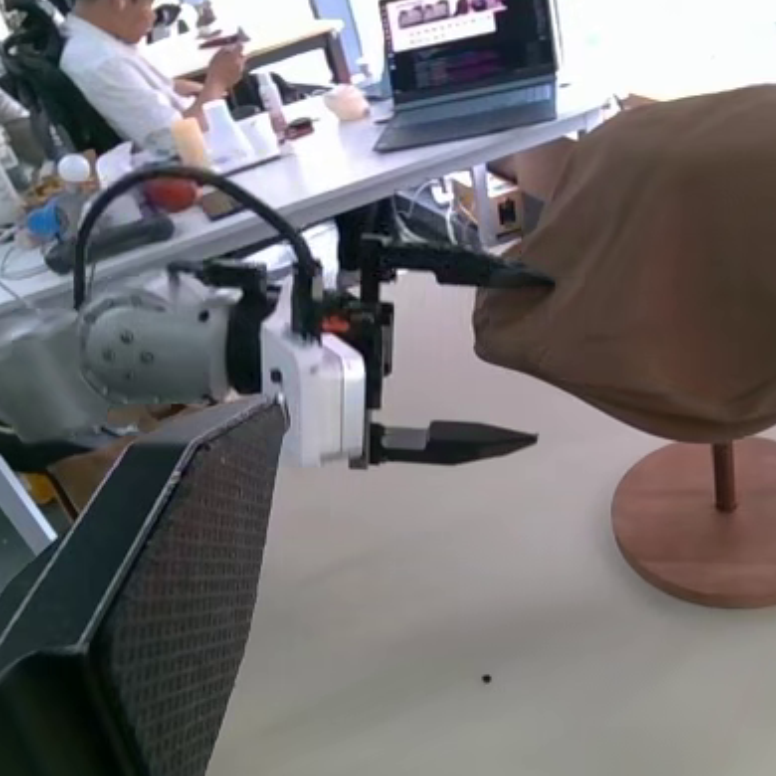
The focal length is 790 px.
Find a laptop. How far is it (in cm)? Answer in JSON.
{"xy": [472, 64], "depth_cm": 138.7}
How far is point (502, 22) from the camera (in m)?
1.345
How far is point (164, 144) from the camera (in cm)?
139.4
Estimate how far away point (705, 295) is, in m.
0.331
